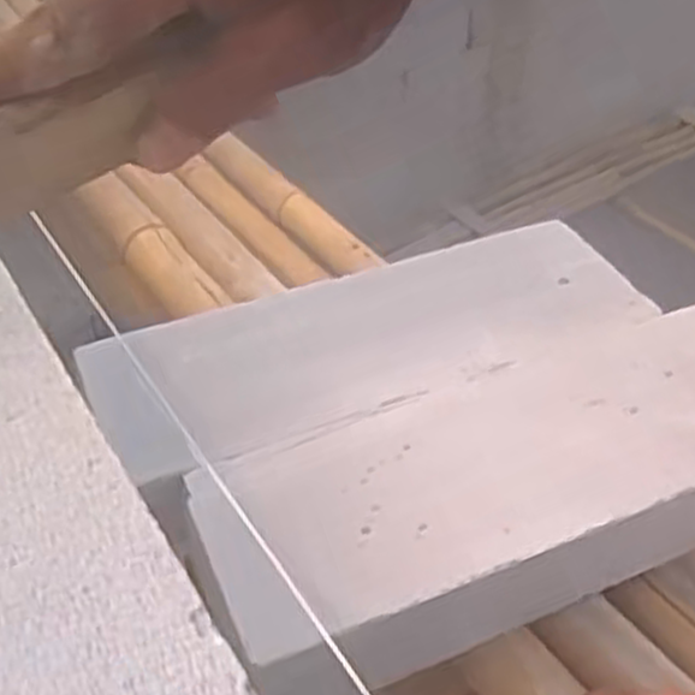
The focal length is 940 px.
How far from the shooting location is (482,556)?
77.7 cm

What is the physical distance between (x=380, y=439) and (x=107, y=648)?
0.594 metres

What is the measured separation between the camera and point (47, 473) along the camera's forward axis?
33.1 centimetres

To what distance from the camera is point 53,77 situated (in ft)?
0.781

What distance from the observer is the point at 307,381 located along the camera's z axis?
921 millimetres

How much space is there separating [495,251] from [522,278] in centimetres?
5.2

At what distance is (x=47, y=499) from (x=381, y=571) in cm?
47.8

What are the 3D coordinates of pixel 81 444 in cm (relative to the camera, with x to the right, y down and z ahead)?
(-9.5, 3.4, 34.0)

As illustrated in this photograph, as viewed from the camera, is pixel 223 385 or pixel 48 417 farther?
pixel 223 385

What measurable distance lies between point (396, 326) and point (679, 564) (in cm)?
34.3

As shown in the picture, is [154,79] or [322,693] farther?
[322,693]

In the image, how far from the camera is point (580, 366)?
0.947 meters

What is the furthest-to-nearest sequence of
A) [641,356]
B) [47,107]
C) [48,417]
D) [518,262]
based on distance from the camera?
[518,262] → [641,356] → [48,417] → [47,107]

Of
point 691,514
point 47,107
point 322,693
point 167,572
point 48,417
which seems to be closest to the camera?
point 47,107

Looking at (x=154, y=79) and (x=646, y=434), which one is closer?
(x=154, y=79)

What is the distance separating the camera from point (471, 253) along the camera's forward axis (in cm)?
107.5

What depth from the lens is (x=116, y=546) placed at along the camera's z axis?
30.9cm

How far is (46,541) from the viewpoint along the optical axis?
0.310 meters

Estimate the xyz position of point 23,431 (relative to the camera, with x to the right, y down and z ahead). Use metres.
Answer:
(-0.117, 0.030, 0.345)

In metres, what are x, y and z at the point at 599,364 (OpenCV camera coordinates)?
(0.249, 0.015, 0.948)

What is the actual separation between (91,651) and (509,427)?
64.3cm

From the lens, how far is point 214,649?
0.284m

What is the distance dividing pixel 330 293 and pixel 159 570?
2.361 feet
